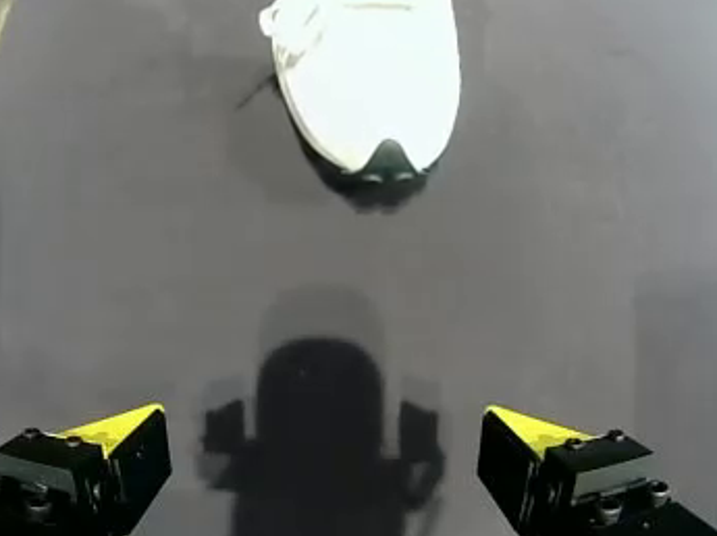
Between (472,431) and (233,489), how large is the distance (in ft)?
0.456

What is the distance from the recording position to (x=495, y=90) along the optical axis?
10.41 inches

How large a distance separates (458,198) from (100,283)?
220mm

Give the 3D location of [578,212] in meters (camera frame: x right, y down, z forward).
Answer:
(0.143, -0.034, 0.255)

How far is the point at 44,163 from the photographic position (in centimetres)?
23.7

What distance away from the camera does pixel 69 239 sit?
9.09 inches

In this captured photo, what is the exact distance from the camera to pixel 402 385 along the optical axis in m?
0.233

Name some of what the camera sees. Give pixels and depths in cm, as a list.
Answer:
- shoe (373, 13): 18.9 cm

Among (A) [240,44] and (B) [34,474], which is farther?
(A) [240,44]

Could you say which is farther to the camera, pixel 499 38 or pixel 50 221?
pixel 499 38

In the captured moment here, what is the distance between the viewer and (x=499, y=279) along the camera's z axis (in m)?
0.245

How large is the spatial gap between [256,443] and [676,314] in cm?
29.0

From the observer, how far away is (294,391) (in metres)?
0.229

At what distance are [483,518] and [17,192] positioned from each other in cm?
37.2

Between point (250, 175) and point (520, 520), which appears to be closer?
point (520, 520)

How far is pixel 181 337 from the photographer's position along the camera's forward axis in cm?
22.8

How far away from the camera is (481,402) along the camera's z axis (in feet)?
0.769

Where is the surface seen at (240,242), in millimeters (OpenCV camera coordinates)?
(-66, -14, 239)
